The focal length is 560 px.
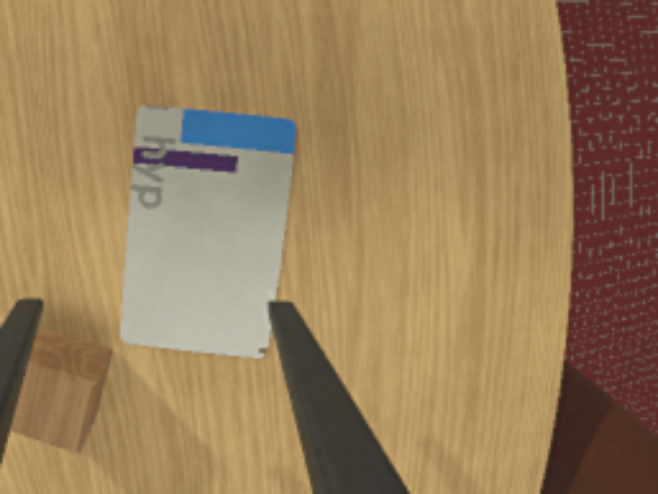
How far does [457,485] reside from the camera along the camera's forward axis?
0.23 m

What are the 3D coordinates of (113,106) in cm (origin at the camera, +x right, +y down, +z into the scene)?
(-7.1, -4.7, 17.3)

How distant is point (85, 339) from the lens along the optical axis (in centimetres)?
19.0

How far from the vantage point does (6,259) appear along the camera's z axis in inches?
7.01

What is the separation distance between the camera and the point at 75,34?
165 mm

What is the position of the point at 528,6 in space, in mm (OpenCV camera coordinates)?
(81, -86, 193)

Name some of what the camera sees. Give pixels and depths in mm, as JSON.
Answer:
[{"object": "card", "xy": [206, 229], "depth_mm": 188}, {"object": "block", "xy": [62, 390], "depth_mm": 162}]

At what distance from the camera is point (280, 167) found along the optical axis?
18.8cm

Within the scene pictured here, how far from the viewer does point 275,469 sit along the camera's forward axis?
0.711 ft

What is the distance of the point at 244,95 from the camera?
0.18 metres

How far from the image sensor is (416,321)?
21.1cm
